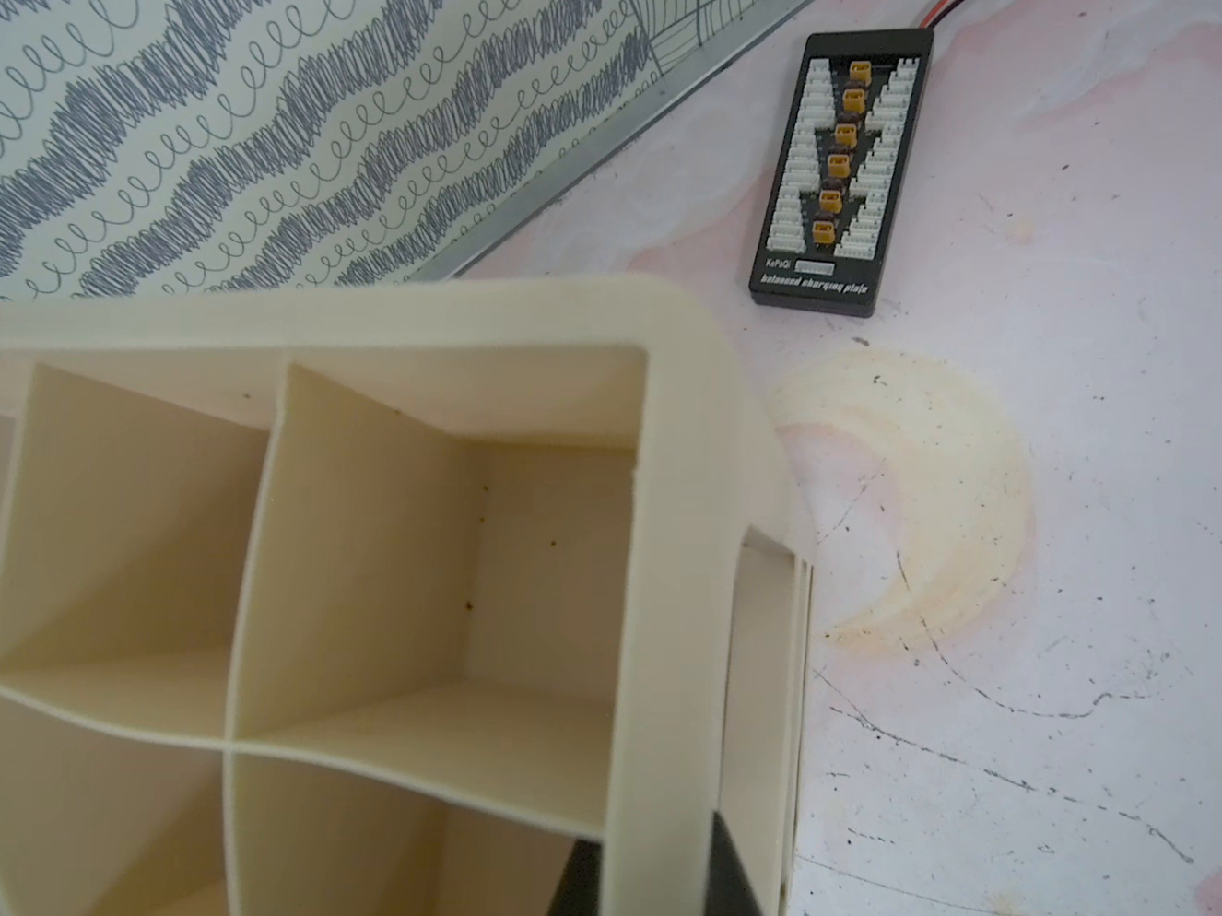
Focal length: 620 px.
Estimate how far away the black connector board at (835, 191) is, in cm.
32.0
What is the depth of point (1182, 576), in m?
0.275
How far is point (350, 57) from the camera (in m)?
0.326
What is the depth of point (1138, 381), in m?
0.290
